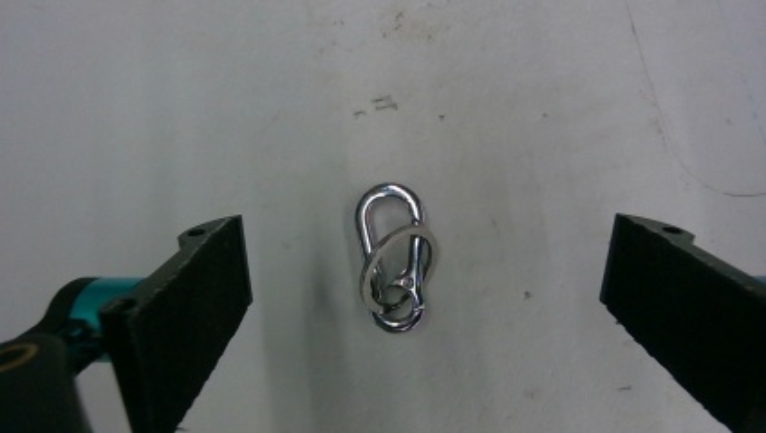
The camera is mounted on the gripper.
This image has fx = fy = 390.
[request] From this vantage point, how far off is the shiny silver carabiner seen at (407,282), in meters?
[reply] 0.129 meters.
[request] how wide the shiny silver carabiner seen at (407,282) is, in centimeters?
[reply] 2.4 centimeters.
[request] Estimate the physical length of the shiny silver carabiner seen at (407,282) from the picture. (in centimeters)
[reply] 5.0 centimeters.
